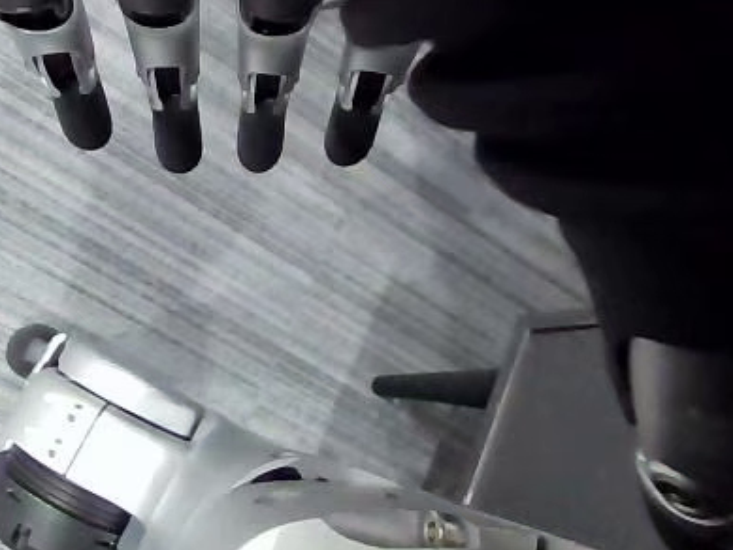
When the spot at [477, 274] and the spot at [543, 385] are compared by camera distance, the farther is the spot at [477, 274].
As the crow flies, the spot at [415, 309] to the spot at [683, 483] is 62.2 centimeters.
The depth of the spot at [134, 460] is 23.0 centimeters.
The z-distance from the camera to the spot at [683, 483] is 11.6 centimeters.
